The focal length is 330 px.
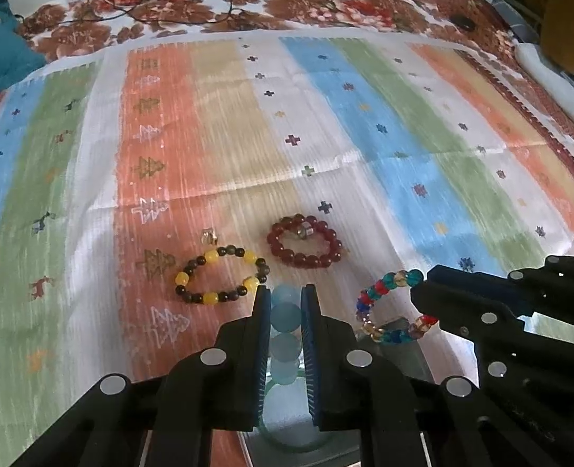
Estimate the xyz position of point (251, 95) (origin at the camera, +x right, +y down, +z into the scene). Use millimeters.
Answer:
(-55, -211, 464)

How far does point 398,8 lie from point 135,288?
98.2 cm

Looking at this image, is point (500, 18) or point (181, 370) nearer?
point (181, 370)

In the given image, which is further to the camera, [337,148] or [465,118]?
[465,118]

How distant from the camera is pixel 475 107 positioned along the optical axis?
0.552 meters

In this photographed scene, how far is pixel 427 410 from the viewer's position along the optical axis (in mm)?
65

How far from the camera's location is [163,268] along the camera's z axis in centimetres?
29.7

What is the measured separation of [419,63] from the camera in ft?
2.036

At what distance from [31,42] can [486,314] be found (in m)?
0.943

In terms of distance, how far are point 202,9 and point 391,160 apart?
1.976ft

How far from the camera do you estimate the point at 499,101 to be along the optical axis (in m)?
0.600

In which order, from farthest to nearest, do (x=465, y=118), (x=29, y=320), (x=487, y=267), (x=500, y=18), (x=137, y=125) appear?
(x=500, y=18) → (x=465, y=118) → (x=137, y=125) → (x=487, y=267) → (x=29, y=320)

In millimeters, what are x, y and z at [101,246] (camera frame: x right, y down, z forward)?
(-192, 15, 297)

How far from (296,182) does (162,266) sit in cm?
17.9

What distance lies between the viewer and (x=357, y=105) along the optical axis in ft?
1.569

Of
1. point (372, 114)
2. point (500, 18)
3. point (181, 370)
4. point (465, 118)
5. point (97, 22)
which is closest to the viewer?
point (181, 370)

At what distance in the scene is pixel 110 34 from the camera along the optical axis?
0.556 metres

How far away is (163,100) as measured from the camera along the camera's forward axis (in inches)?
17.21

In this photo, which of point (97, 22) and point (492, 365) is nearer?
point (492, 365)

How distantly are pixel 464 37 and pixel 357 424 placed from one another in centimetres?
111.1

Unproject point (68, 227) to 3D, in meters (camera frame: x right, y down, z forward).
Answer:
(-0.244, -0.003, 0.303)

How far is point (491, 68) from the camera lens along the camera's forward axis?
715 millimetres

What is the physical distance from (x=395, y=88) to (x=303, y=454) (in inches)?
22.69
